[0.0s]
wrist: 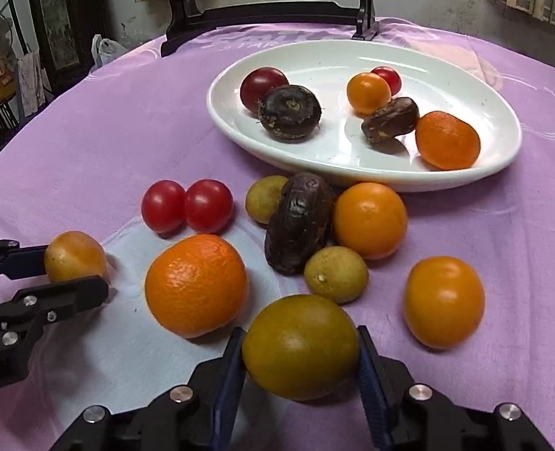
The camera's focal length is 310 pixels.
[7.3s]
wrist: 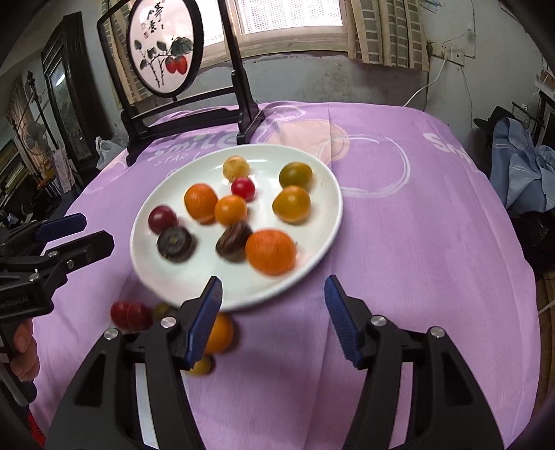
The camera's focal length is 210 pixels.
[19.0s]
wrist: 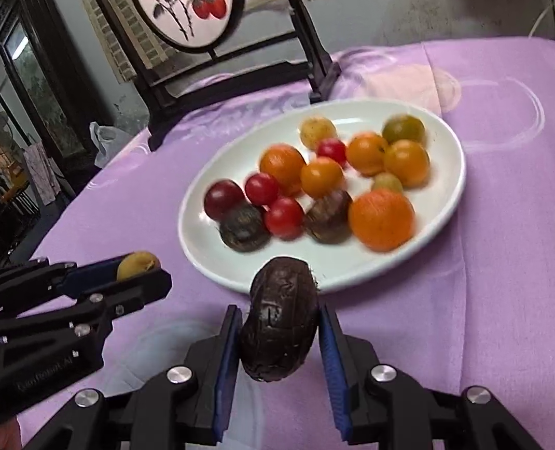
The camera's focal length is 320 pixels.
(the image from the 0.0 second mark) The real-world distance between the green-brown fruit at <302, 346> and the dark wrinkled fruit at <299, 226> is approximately 5.2cm.
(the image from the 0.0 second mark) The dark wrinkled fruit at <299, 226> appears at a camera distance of 12.6cm.
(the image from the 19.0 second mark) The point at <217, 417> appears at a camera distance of 6.7cm.
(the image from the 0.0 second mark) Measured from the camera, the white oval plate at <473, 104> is 23.2cm away.
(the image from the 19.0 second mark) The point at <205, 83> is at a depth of 69.7cm.
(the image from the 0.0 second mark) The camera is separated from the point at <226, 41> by 44.3cm.
